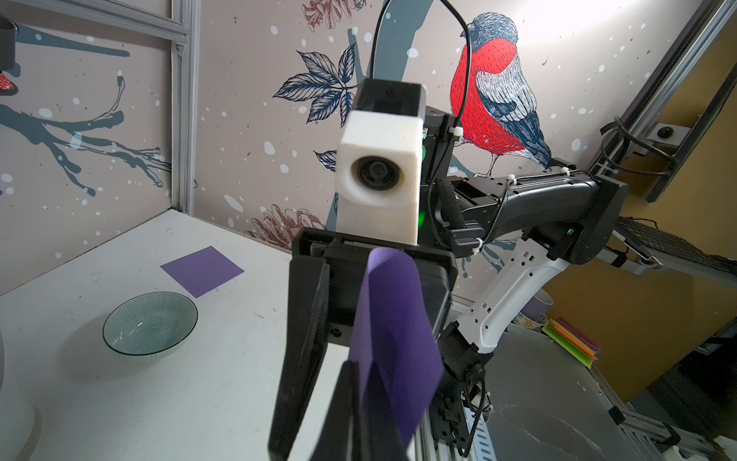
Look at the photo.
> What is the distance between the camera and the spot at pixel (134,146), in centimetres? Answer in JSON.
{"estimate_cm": 61.7}
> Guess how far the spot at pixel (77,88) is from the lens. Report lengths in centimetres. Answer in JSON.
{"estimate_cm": 46.7}
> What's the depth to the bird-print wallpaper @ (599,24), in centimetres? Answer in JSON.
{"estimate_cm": 53.0}
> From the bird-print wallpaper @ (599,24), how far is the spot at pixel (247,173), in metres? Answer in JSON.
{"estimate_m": 0.876}
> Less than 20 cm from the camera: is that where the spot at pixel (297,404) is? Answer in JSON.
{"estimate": true}
